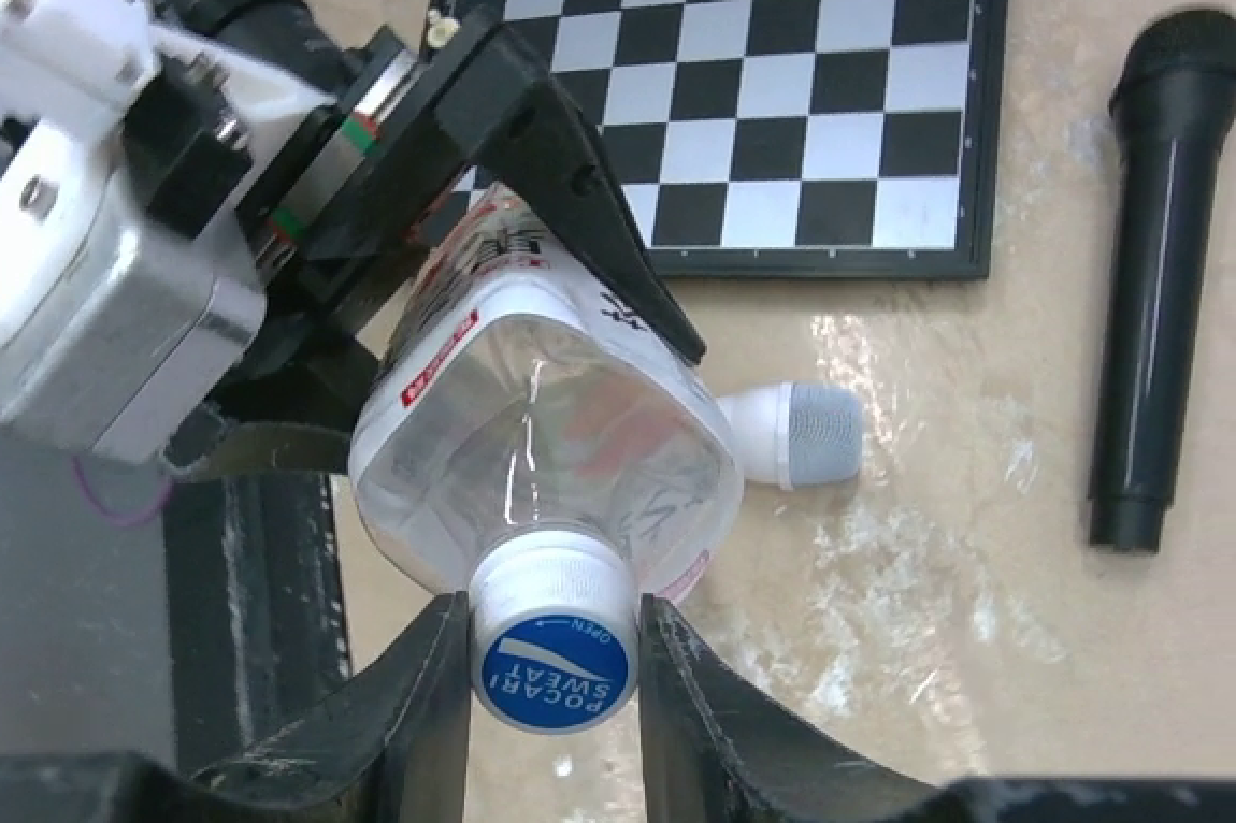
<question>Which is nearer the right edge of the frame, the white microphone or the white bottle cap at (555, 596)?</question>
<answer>The white microphone</answer>
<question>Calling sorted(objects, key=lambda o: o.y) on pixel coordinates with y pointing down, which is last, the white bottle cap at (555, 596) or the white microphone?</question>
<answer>The white bottle cap</answer>
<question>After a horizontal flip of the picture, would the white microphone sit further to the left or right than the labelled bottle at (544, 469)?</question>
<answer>Left</answer>
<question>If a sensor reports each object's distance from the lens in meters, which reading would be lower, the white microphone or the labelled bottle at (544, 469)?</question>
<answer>The labelled bottle</answer>
